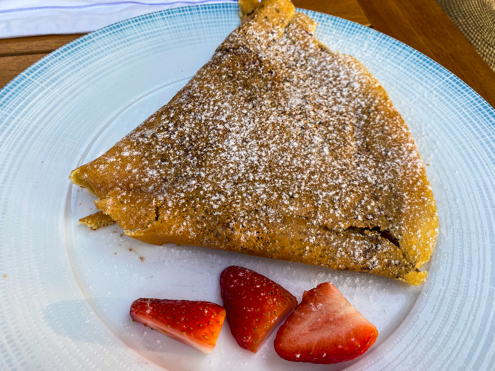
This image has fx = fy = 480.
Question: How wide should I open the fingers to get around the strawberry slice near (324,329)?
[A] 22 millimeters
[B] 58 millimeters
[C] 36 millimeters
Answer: [C]

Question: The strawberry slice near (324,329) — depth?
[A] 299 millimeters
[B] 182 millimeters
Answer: [B]

